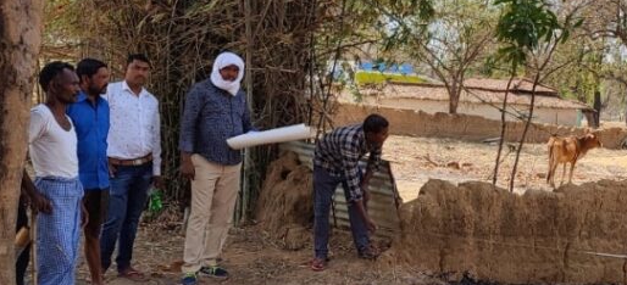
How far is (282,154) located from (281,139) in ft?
5.58

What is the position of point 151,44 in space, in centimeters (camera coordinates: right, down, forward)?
(-138, -84, 761)

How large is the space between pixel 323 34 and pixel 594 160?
53.1 ft

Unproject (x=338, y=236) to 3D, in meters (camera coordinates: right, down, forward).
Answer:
(0.20, 0.75, 6.73)

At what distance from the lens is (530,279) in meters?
6.45

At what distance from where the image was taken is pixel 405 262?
6247 millimetres

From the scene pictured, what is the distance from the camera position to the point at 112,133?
18.4 ft

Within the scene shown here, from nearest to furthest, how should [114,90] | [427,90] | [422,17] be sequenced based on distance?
[114,90], [422,17], [427,90]

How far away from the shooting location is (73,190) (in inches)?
174

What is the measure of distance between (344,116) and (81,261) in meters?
15.7

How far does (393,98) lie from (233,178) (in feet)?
95.9

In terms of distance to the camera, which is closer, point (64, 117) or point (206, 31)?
point (64, 117)

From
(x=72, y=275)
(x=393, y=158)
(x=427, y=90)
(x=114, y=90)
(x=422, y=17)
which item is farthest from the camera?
(x=427, y=90)

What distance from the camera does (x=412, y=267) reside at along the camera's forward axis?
20.5ft

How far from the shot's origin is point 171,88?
767 cm

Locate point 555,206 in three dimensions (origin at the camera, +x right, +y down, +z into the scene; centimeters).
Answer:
(191, 50, 650)

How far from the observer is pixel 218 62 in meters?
5.78

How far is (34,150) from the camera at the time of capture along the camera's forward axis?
434cm

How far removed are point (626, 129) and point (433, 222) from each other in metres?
22.4

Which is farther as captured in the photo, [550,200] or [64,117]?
[550,200]

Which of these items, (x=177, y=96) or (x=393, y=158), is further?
(x=393, y=158)

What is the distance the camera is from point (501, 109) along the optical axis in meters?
6.39

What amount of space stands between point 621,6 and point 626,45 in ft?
12.9
